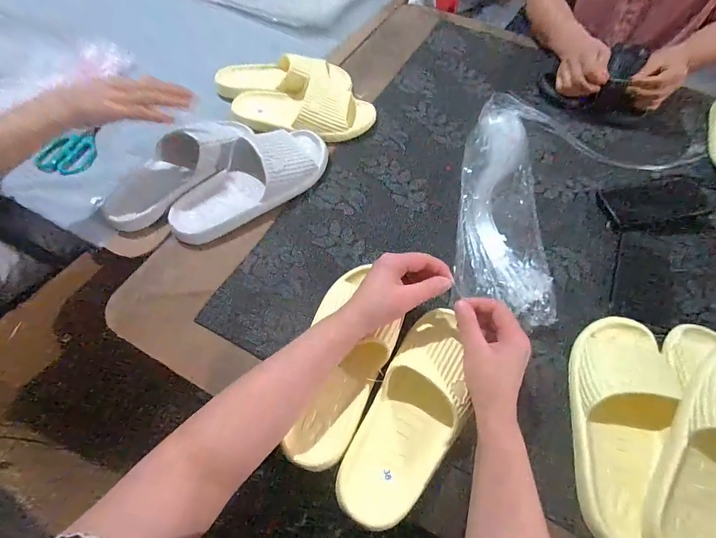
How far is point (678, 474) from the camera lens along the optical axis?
36.0 centimetres

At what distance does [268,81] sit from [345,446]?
636 millimetres

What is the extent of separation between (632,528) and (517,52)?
86.9 cm

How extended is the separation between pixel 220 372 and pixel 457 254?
1.178ft

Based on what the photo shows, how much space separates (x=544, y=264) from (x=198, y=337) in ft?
1.597

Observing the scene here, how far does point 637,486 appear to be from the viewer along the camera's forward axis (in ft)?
1.318

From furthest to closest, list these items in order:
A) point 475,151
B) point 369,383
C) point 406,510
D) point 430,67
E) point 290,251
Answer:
point 430,67
point 475,151
point 290,251
point 369,383
point 406,510

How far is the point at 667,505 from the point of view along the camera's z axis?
0.355m

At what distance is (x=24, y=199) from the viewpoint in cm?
57.1

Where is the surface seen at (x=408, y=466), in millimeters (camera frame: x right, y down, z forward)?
(54, 209, 401)

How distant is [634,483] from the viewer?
40.4 centimetres

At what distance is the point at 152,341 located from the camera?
47.9cm

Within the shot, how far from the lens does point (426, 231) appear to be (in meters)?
0.575

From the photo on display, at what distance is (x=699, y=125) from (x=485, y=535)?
83.5 centimetres

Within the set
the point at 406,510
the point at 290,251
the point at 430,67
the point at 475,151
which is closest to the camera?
the point at 406,510

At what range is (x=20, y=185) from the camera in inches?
22.63

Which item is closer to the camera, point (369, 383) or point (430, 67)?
point (369, 383)

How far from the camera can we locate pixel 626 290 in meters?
0.551

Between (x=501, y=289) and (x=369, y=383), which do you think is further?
(x=501, y=289)

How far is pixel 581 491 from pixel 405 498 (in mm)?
187

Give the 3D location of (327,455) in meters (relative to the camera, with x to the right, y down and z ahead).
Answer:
(-0.033, 0.200, 0.405)

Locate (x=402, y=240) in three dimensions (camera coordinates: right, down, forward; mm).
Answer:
(66, -43, 566)

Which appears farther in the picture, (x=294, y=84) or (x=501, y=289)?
(x=294, y=84)
